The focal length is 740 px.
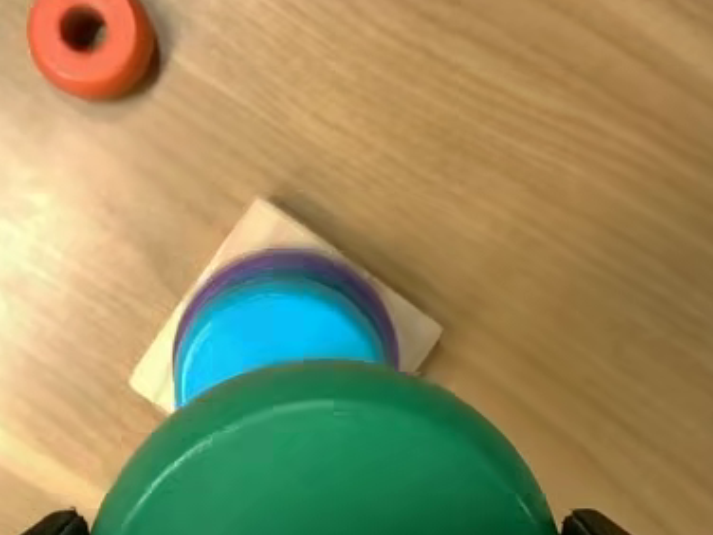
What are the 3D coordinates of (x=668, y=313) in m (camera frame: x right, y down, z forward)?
(0.125, 0.019, 0.300)

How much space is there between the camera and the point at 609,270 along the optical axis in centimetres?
29.6

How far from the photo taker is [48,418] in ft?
0.915

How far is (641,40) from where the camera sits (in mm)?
292

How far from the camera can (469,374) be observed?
11.55 inches

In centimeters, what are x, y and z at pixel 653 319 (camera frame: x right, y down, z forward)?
(11.8, 2.1, 29.9)

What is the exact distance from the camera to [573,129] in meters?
0.292

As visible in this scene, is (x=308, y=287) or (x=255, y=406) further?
(x=308, y=287)

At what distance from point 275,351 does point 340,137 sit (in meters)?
0.107

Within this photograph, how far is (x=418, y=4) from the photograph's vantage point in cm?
28.4

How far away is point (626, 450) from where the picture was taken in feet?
0.989

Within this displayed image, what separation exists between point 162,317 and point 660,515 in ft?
0.713

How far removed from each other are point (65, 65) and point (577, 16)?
0.192 m

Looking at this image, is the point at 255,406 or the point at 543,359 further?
the point at 543,359

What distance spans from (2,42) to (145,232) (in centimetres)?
8.8

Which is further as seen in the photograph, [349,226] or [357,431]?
[349,226]

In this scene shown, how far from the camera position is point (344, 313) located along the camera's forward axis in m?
0.209
